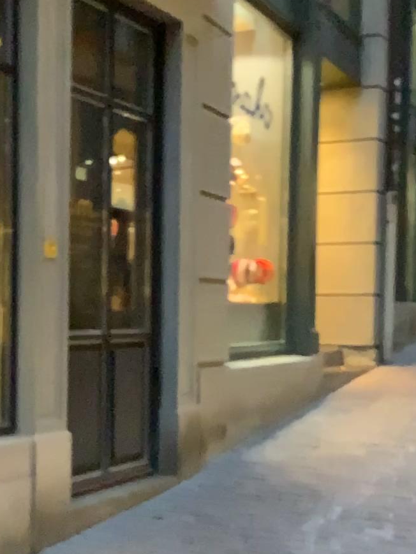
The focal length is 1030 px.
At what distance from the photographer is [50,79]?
13.9 ft

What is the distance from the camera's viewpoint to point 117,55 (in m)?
4.78

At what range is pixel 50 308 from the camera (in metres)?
4.23

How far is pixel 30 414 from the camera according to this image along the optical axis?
4.20 m

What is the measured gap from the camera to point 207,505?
15.7ft

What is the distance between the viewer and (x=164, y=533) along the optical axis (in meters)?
4.37

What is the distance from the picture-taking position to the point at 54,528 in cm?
430
